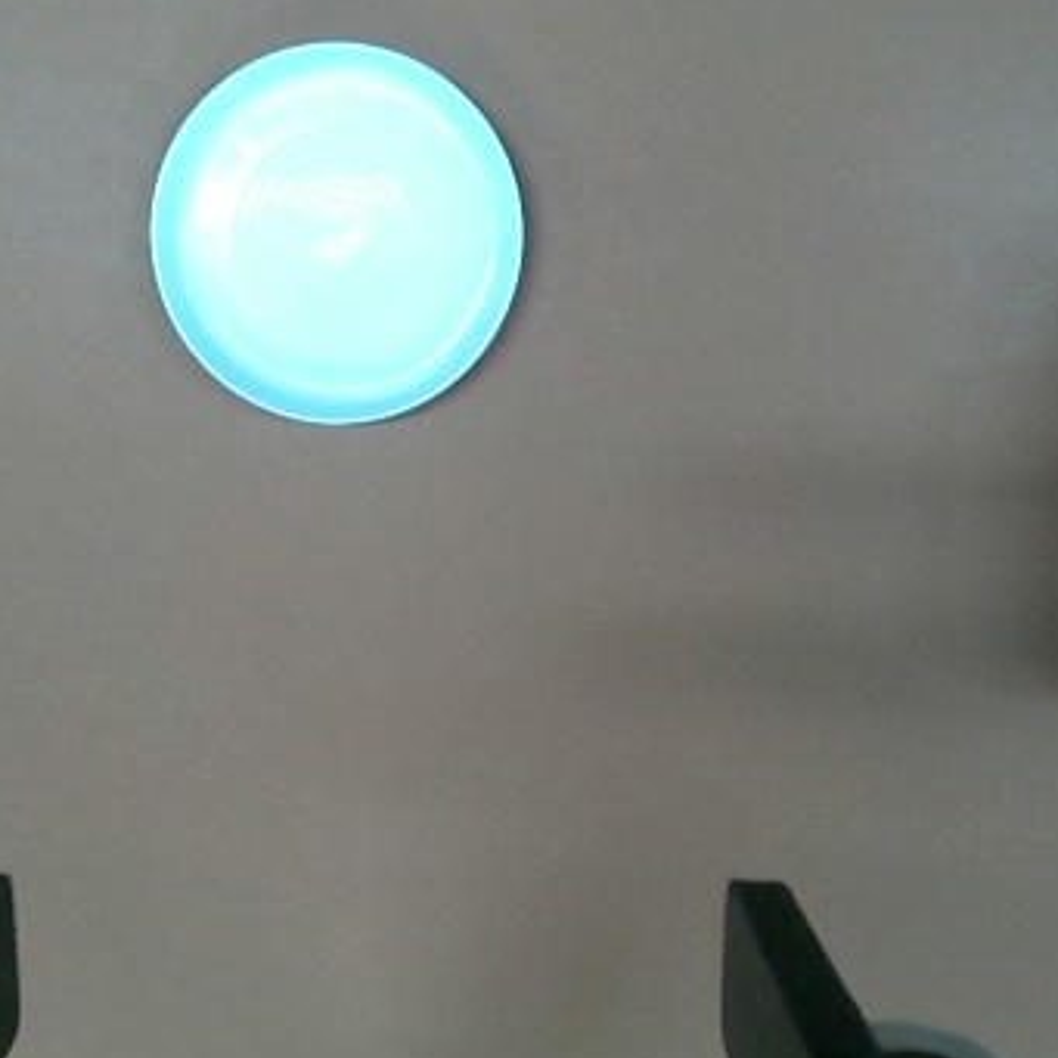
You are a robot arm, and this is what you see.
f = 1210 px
In the real world, how wide is the light blue plate near (333,203)?
18.3 centimetres, roughly.

